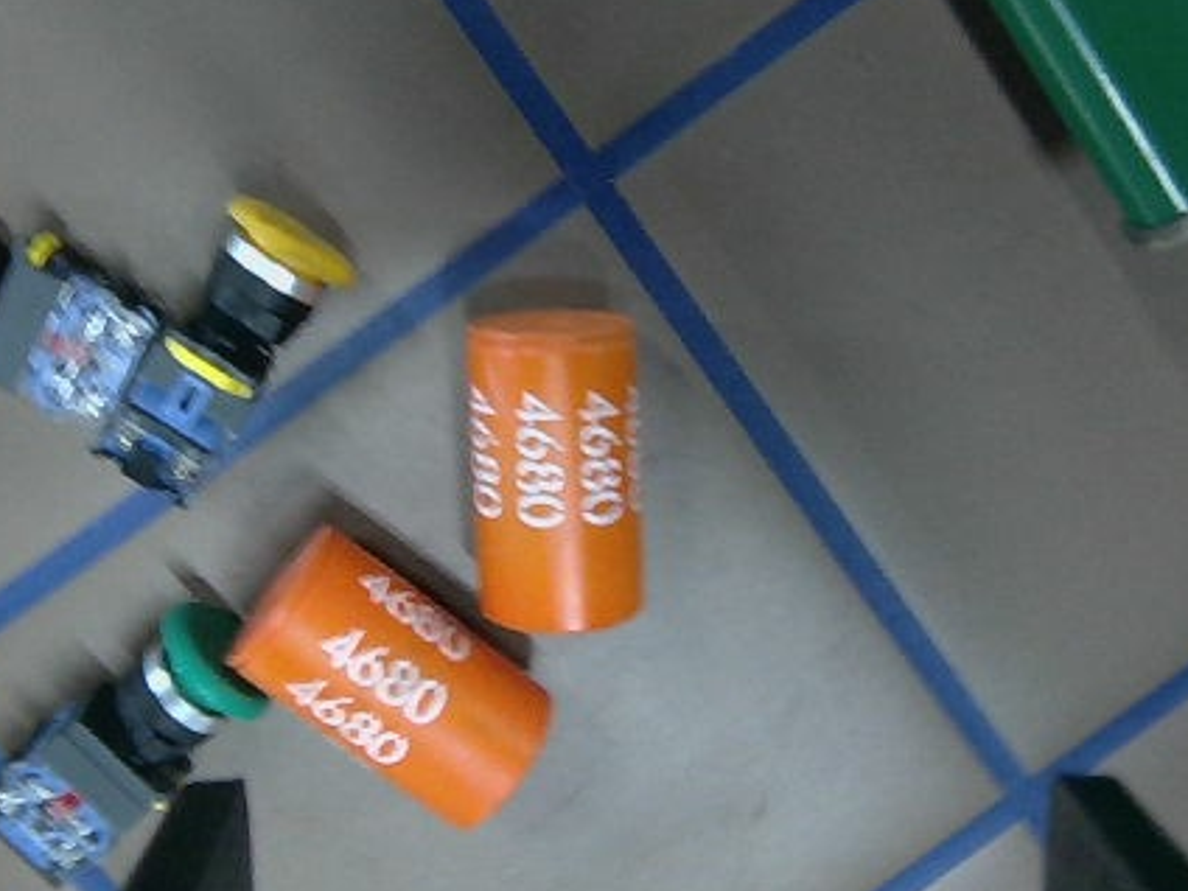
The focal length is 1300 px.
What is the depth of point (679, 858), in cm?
39.9
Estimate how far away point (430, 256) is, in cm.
36.6
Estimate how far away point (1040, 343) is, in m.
0.386
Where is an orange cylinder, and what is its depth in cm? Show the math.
Pixel: (343, 640)
Edge pixels: (271, 589), (525, 773)
Apparent size = √((525 - 271)² + (773 - 589)²) = 314 px
Real size ≈ 8.3 cm
Depth = focal length · real size / apparent size = 1300 · 8.3 / 314 = 34.4 cm
